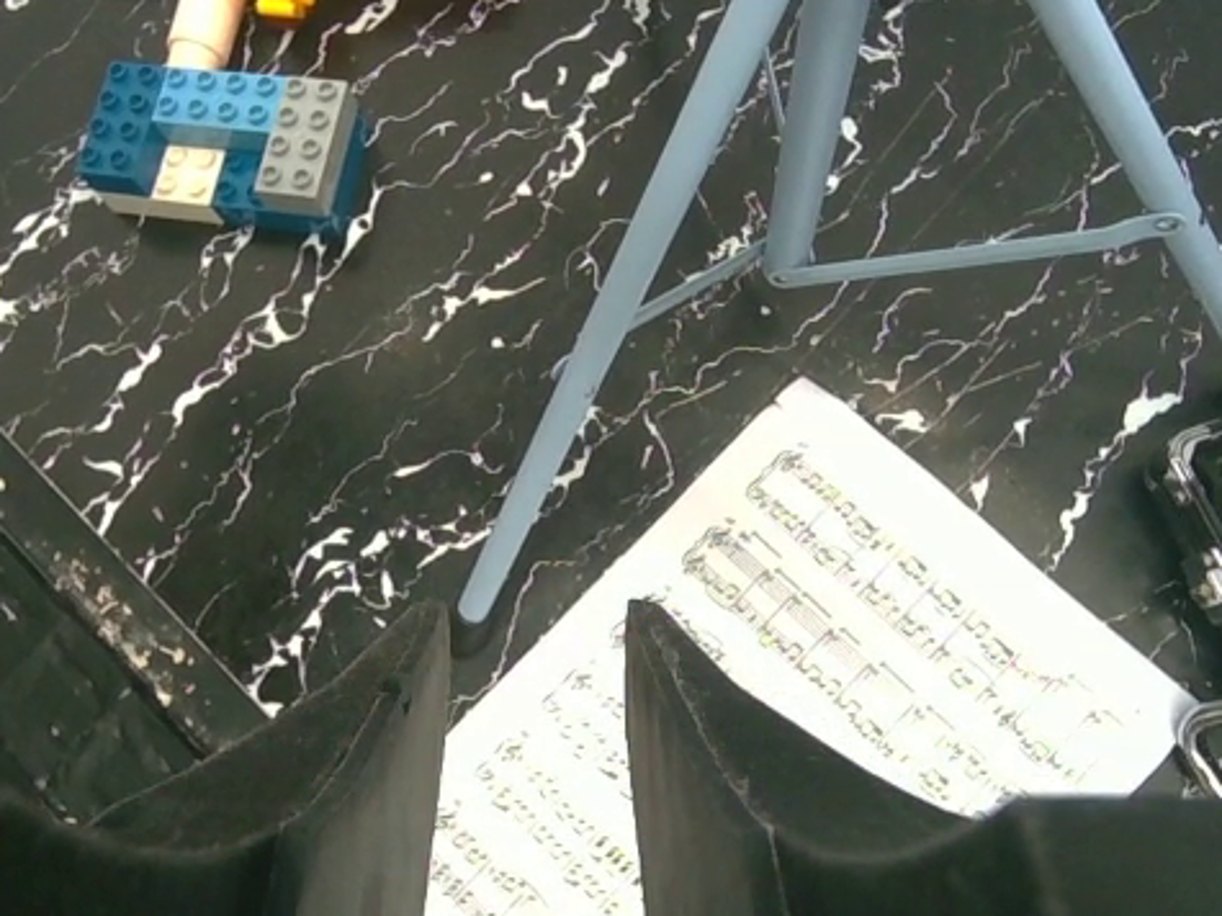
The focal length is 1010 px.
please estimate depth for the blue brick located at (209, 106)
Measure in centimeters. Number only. 49.3
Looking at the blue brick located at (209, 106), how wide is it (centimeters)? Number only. 3.5
